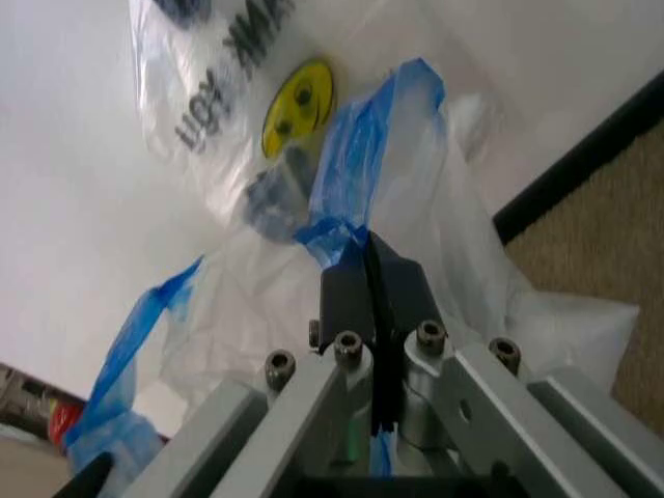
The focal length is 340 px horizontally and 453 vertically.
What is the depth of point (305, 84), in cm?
37.9
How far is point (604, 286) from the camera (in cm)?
41.7
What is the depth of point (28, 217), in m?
0.528
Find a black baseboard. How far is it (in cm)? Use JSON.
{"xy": [639, 114], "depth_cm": 43.0}
